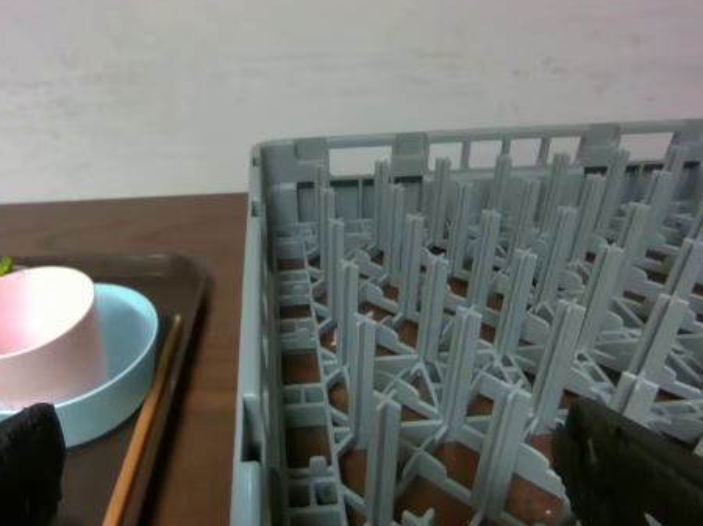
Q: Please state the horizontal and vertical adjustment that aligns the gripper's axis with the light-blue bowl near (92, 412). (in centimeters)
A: left 11.7 centimeters / down 12.3 centimeters
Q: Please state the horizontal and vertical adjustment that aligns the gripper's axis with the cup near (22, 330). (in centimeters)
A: left 16.4 centimeters / down 8.8 centimeters
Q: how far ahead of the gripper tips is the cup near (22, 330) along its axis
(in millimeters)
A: 178 millimeters
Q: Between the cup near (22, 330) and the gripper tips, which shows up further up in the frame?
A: the cup near (22, 330)
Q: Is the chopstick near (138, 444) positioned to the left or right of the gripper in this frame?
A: left
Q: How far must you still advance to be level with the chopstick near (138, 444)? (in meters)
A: 0.139 meters
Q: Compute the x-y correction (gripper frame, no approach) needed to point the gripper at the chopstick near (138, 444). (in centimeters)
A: left 9.1 centimeters / down 13.8 centimeters
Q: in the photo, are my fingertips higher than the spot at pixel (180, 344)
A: no
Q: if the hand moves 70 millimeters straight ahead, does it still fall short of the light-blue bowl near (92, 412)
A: yes
